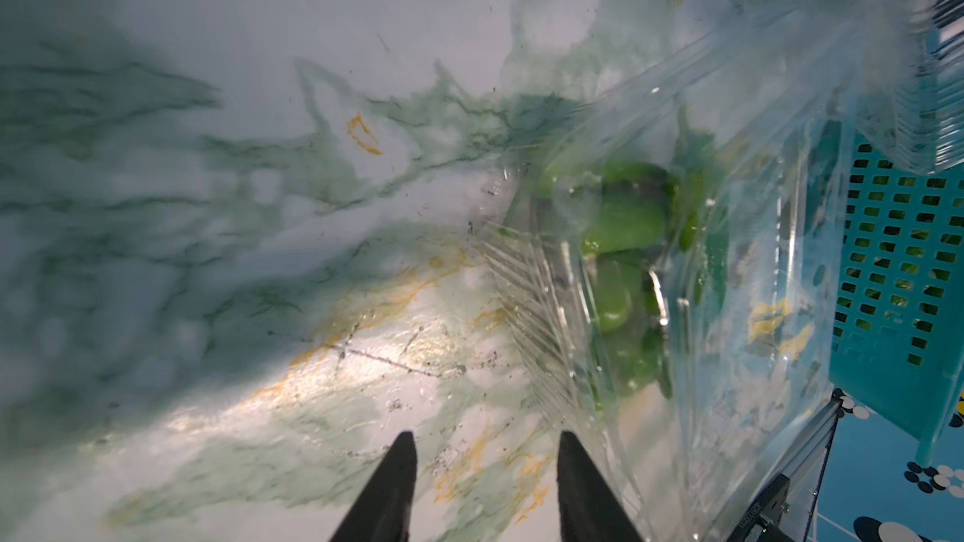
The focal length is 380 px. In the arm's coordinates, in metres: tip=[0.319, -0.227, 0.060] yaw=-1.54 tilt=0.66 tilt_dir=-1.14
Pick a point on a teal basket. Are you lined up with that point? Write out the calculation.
Teal basket: at (921, 224)
Spot straight below the gripper: (400, 364)
Gap right in the image ≈ 0.330 m
Gap up in the image ≈ 0.023 m
Image right, in the arm's axes = (cos(yaw), sin(yaw)) = (cos(-1.54), sin(-1.54)) = (0.031, -1.000)
Image up, in the arm's axes = (-sin(yaw), cos(yaw)) = (1.000, 0.031)
Move = gap right × image right + gap up × image up = 0.330 × (0.031, -1.000) + 0.023 × (1.000, 0.031) = (0.033, -0.329) m
New position = tip + move = (0.319, -0.227) + (0.033, -0.329) = (0.352, -0.556) m
Distance to move = √(0.033² + (-0.329)²) = 0.331 m
Lined up (within 0.02 m)? 0.331 ≥ 0.02, so no
